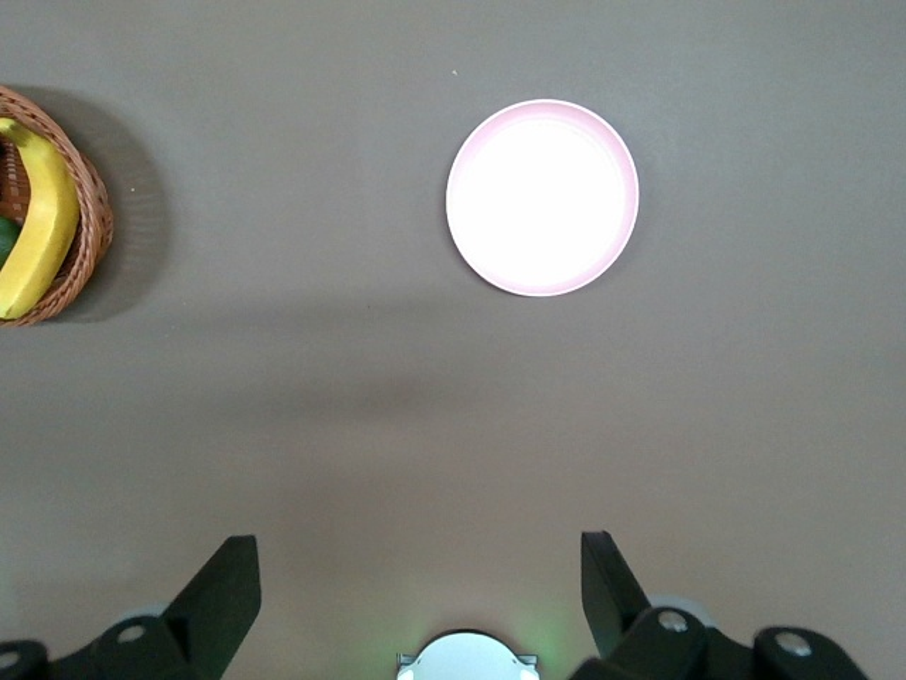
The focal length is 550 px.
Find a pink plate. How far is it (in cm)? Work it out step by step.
Position in the image: (544, 199)
Edges: (472, 268), (612, 128)
Size in pixels = √((612 - 472)² + (268 - 128)²) = 198 px
True size ≈ 19.9 cm
Depth = focal length × true size / size in pixels = 550 × 19.9 / 198 = 55.3 cm
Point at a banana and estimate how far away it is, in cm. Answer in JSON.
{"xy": [40, 214], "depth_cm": 55.4}
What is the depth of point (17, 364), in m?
0.654
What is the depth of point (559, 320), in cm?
61.1
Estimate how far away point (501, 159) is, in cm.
56.7
